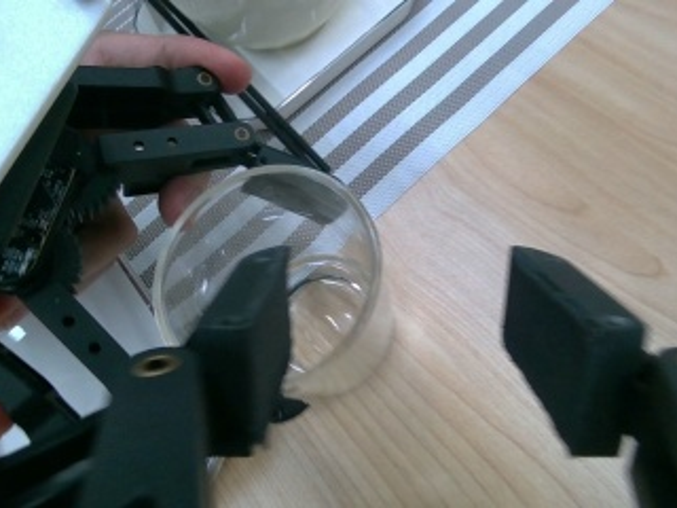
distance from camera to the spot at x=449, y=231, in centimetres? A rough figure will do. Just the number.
22

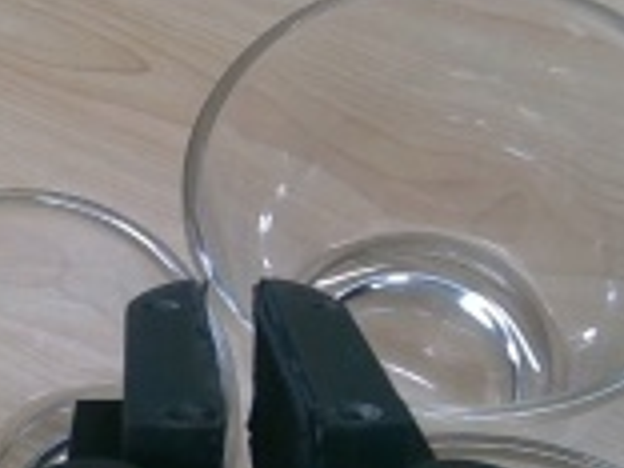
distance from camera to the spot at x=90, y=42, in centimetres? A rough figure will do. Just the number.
25

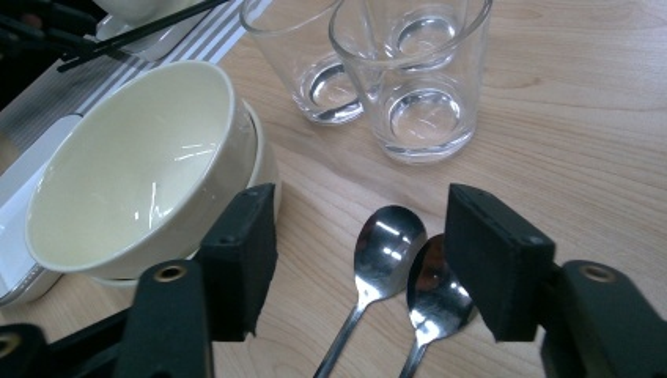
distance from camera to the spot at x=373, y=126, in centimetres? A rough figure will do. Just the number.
20

